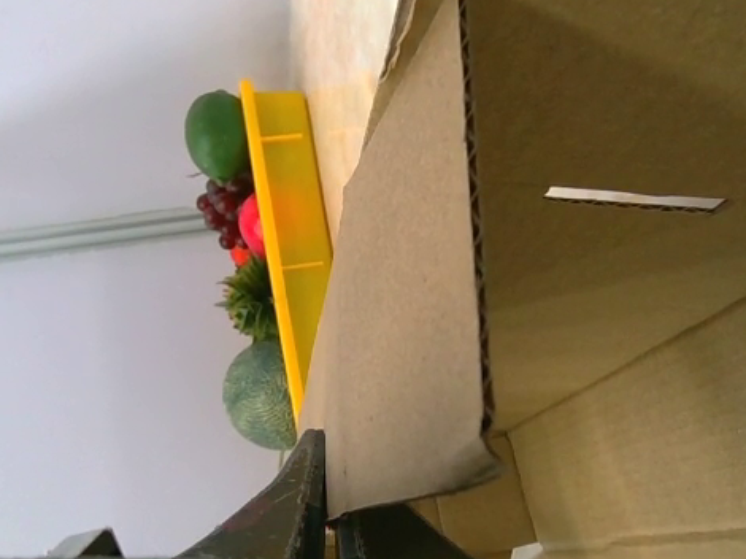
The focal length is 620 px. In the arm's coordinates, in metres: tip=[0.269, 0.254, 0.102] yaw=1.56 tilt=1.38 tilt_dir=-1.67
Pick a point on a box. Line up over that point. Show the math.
Box: at (651, 342)
Where the gripper would land: (673, 390)
Offset right in the image ≈ -0.011 m
Offset up in the image ≈ 0.007 m
Image right, in the arm's axes = (cos(yaw), sin(yaw)) = (cos(1.56), sin(1.56)) = (0.011, 1.000)
Image up, in the arm's axes = (-sin(yaw), cos(yaw)) = (-1.000, 0.011)
Move = offset right * image right + offset up * image up = -0.011 * (0.011, 1.000) + 0.007 * (-1.000, 0.011) = (-0.007, -0.011) m
New position = tip + move = (0.269, 0.254) + (-0.007, -0.011) = (0.262, 0.243) m
Length of the move = sqrt((-0.007)^2 + (-0.011)^2) = 0.013 m
Lined up to begin with (within 0.02 m)? 0.013 < 0.02, so yes
